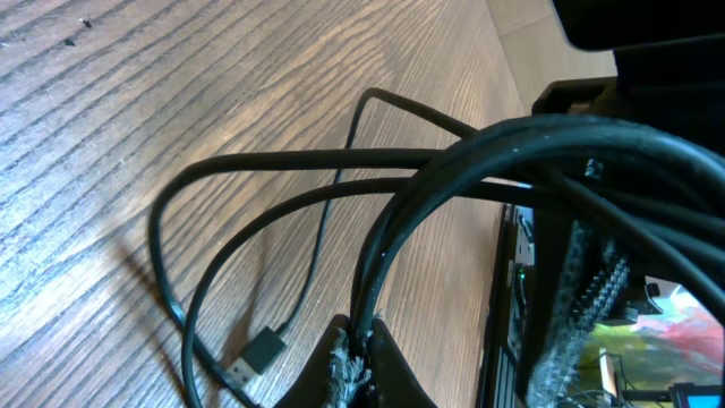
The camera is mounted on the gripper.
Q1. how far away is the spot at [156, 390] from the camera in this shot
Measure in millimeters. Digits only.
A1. 148

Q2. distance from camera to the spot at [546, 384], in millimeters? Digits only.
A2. 100

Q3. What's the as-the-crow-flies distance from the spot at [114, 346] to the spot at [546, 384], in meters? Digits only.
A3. 0.150

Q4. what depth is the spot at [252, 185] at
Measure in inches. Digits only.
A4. 8.0

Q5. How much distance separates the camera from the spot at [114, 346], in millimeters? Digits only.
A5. 139

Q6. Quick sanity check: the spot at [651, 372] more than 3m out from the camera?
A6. no

